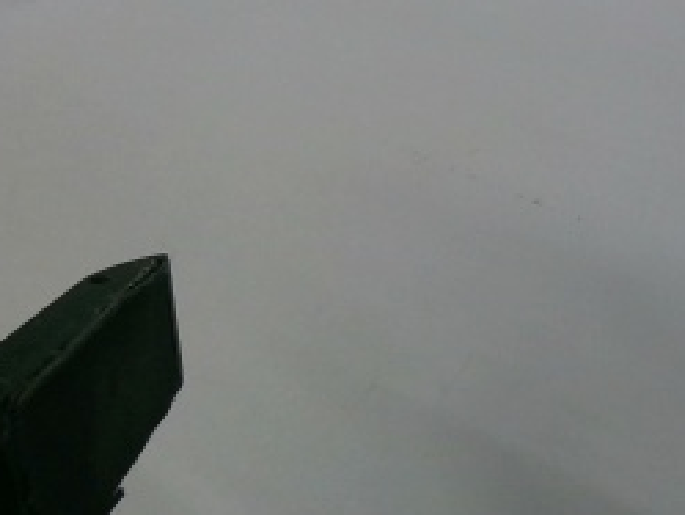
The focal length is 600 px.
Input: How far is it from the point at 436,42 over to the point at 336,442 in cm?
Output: 18.1
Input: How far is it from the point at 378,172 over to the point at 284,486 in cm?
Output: 10.8
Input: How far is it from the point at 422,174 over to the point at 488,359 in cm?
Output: 7.4
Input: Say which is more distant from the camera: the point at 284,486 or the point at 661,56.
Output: point at 661,56
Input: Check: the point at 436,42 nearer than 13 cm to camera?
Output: No.
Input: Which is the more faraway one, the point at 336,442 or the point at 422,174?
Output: point at 422,174
